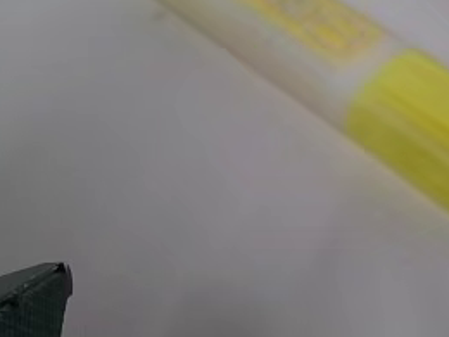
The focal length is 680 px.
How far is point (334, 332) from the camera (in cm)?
12.8
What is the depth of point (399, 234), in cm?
14.3
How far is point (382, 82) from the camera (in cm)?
15.3
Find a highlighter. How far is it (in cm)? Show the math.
Pixel: (334, 64)
Edge pixels: (304, 104), (363, 12)
Size in pixels = sqrt((363 - 304)^2 + (104 - 12)^2) = 109 px
Actual size ≈ 2.7 cm
Distance = focal length * actual size / size in pixels = 680 * 2.7 / 109 = 16.8 cm
